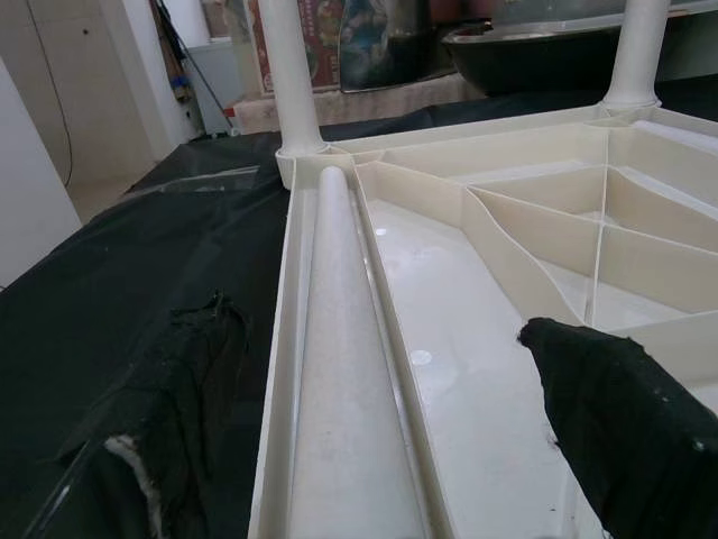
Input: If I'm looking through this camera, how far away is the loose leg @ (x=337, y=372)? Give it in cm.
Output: The range from the camera to the loose leg @ (x=337, y=372) is 15 cm.
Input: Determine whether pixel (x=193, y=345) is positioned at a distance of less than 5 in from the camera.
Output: yes
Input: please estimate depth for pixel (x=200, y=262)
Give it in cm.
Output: The camera is separated from pixel (x=200, y=262) by 33 cm.
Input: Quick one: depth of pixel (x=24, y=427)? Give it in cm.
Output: The distance between the lens and pixel (x=24, y=427) is 21 cm.
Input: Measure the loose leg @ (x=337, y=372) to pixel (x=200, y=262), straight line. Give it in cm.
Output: The straight-line distance between the loose leg @ (x=337, y=372) and pixel (x=200, y=262) is 21 cm.
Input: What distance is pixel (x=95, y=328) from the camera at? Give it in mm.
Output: Pixel (x=95, y=328) appears at a camera distance of 269 mm.
